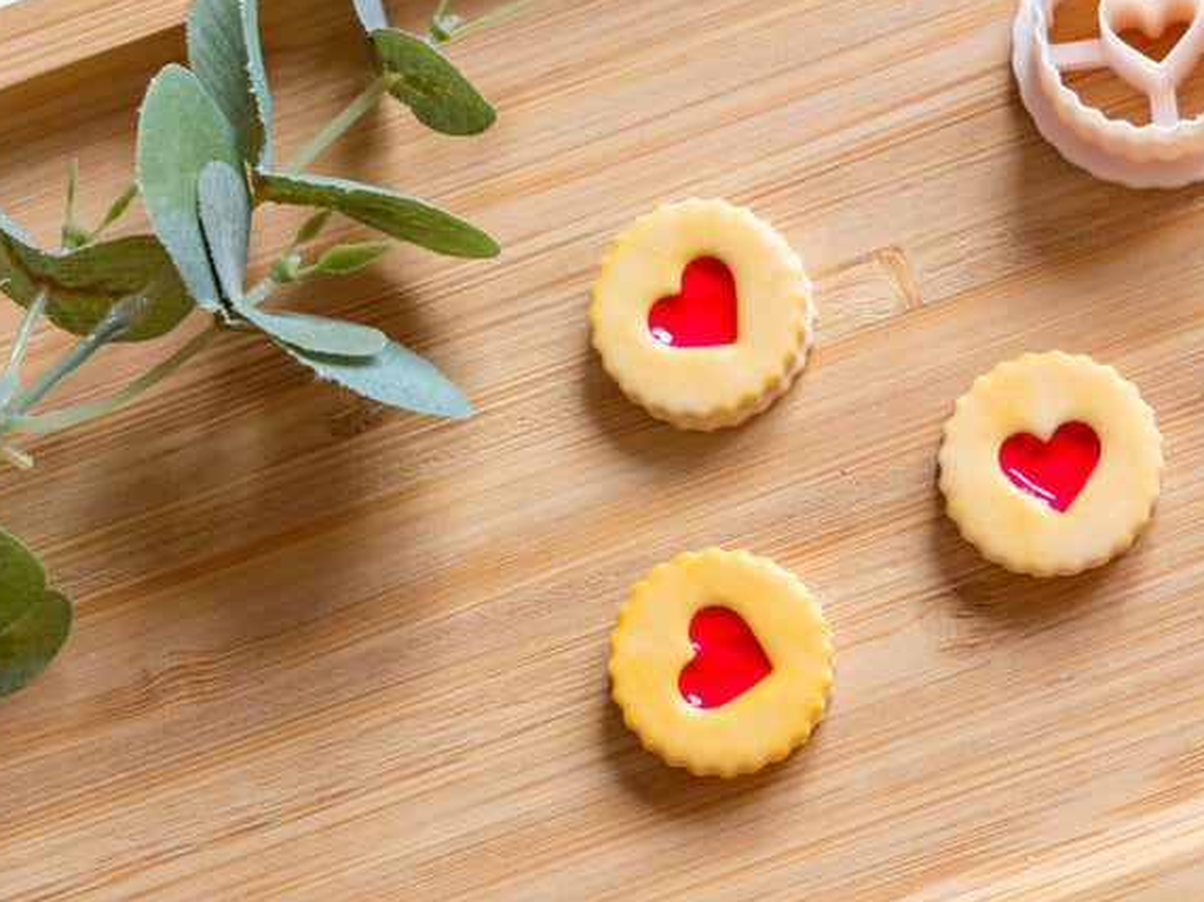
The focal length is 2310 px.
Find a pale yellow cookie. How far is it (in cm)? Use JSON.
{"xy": [702, 313], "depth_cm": 35.9}
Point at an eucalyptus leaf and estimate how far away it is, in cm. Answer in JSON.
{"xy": [180, 172], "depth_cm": 32.1}
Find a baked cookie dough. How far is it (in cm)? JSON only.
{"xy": [721, 660], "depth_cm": 35.4}
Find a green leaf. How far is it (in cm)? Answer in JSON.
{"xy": [383, 214], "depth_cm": 33.6}
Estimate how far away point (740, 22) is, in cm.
36.6
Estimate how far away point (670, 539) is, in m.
0.36
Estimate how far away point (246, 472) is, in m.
0.36
